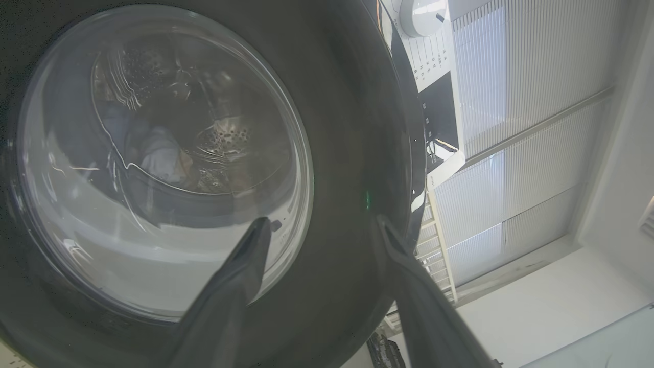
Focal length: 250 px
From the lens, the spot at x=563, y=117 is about 1.39m away.
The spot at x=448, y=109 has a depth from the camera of 0.38m.
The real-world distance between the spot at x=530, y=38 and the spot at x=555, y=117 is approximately 0.53m.
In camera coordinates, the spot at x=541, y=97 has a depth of 1.31m.
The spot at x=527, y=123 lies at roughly 1.38m from the camera.
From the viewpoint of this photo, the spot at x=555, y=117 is 1.38m away.
